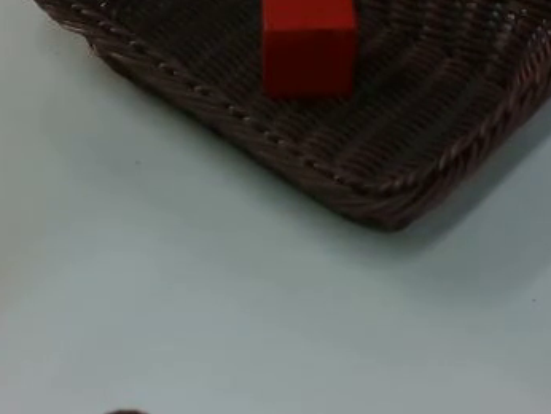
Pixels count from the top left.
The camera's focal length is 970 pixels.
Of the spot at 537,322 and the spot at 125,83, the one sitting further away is the spot at 125,83.
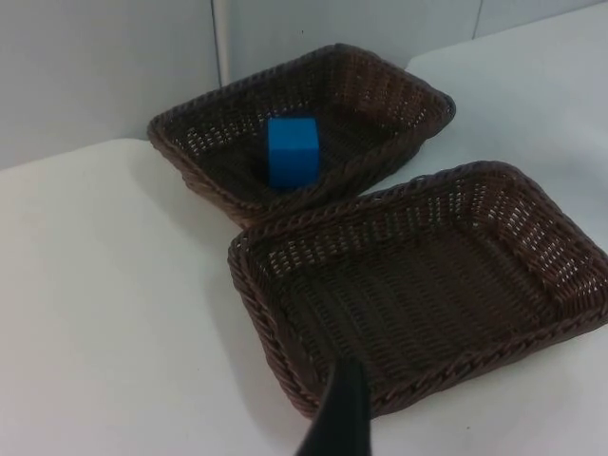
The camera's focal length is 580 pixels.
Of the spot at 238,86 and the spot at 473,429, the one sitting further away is the spot at 238,86.
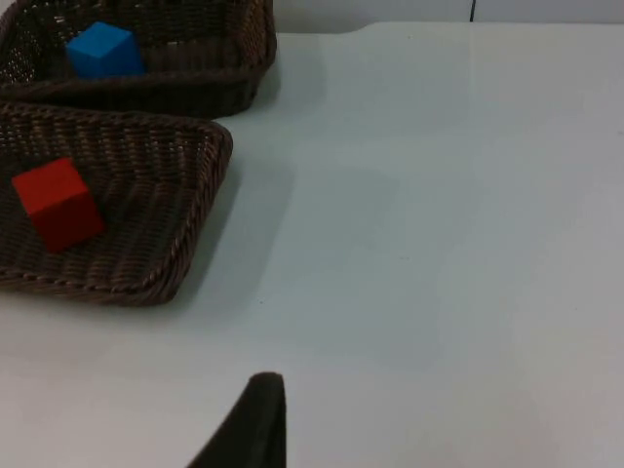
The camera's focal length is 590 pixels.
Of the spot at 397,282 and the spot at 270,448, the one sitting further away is the spot at 397,282.
